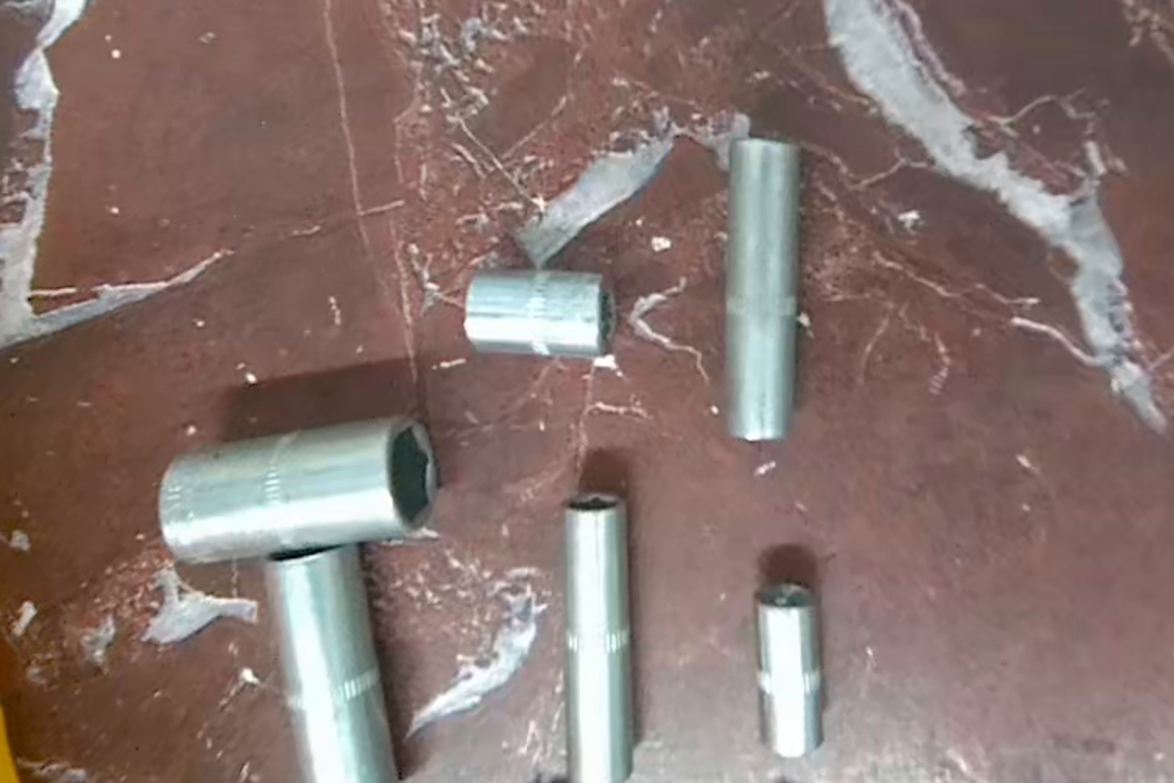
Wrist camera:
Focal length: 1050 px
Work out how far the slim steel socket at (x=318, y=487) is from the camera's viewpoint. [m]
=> The slim steel socket at (x=318, y=487) sits about 0.186 m away.
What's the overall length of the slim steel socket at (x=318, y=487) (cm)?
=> Maybe 5.0 cm.
